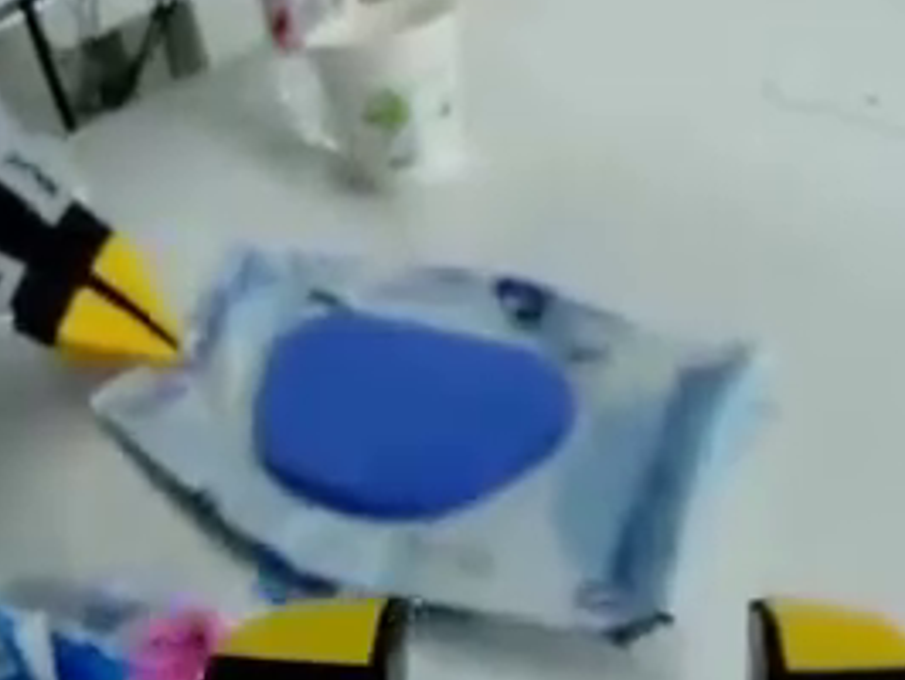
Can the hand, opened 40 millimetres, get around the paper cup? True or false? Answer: False.
